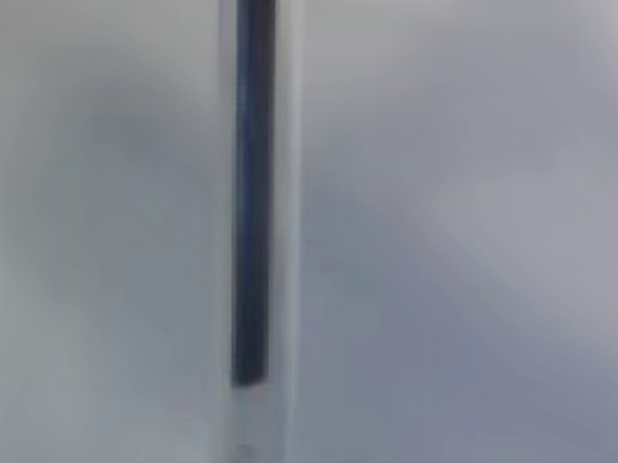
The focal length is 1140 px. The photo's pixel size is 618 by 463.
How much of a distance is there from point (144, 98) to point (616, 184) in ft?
0.318

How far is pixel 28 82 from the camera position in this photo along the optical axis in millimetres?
229

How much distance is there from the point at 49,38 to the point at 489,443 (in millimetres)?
119

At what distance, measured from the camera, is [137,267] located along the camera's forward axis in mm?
222

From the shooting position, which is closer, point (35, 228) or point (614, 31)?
point (35, 228)

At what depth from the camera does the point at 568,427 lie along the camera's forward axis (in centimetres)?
22.3

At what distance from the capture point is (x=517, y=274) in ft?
0.750

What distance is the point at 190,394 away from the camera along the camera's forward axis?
217mm

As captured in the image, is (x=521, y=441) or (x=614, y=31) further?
(x=614, y=31)

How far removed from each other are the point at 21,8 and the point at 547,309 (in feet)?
0.401

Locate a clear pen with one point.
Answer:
[255,204]

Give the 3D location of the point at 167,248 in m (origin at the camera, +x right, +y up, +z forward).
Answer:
(-0.028, -0.003, 0.224)

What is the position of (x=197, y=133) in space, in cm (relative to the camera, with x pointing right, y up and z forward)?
(-2.2, 2.0, 22.9)

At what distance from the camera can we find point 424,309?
0.740ft

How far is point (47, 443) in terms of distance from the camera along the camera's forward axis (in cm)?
21.3

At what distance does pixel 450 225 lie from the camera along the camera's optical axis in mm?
230

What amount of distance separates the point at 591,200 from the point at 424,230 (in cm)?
3.4
